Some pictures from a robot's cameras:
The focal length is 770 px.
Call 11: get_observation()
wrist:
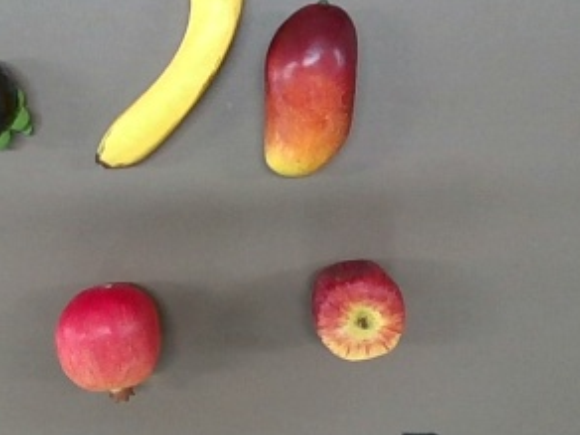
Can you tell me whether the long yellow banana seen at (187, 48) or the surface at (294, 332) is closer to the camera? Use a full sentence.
Between the long yellow banana seen at (187, 48) and the surface at (294, 332), the one more in the foreground is the long yellow banana seen at (187, 48).

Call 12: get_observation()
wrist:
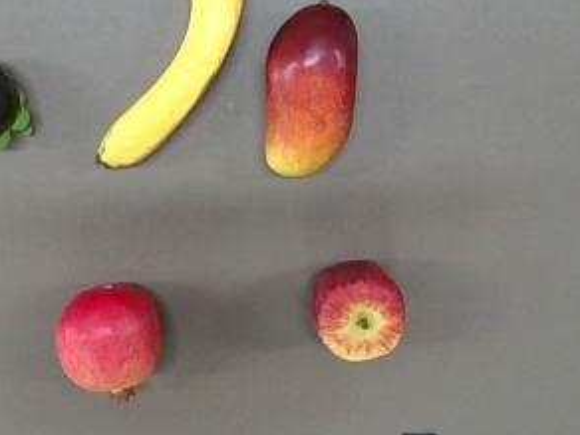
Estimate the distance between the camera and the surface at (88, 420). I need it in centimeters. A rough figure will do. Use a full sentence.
The surface at (88, 420) is at a depth of 62 cm.

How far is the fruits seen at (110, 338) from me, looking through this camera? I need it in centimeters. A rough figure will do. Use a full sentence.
Seen from the camera, the fruits seen at (110, 338) lie at a depth of 54 cm.

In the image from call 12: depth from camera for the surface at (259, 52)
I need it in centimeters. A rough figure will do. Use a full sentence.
The camera depth at the surface at (259, 52) is 56 cm.

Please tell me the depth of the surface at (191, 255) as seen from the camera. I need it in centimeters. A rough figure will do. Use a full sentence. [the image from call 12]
From the lens, the surface at (191, 255) is about 59 cm away.

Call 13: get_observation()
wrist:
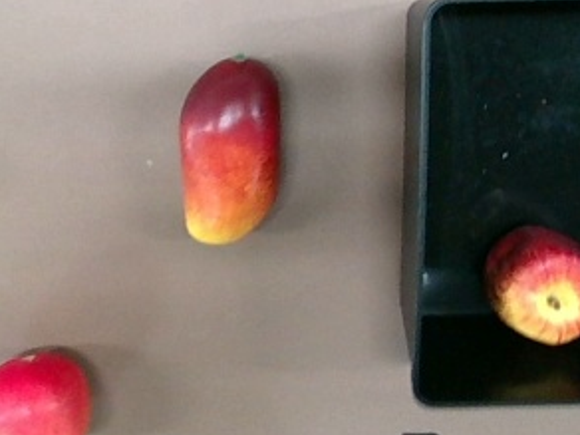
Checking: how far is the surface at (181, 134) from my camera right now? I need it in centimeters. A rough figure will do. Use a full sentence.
Measured from the camera, the surface at (181, 134) is 47 cm away.

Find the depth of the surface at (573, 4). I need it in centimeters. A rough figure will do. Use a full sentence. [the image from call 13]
The distance between the lens and the surface at (573, 4) is 49 cm.

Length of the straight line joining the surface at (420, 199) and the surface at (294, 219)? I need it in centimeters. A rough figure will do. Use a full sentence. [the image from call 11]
In the real scene, the surface at (420, 199) and the surface at (294, 219) are separated by 10 cm, point to point.

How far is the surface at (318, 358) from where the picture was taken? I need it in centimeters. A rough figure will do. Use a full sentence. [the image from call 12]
The surface at (318, 358) appears at a camera distance of 62 cm.

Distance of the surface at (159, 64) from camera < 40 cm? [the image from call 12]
No

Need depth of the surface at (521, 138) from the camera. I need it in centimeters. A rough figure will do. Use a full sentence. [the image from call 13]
Looking through the camera, the surface at (521, 138) is about 52 cm away.

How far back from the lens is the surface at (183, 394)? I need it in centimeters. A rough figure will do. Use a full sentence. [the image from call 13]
From the lens, the surface at (183, 394) is about 58 cm away.

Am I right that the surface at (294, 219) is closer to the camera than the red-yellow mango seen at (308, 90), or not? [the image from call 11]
No

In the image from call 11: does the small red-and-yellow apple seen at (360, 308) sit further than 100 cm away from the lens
No

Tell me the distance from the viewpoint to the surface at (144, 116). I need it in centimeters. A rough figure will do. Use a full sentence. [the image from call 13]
The surface at (144, 116) sits 50 cm from the camera.

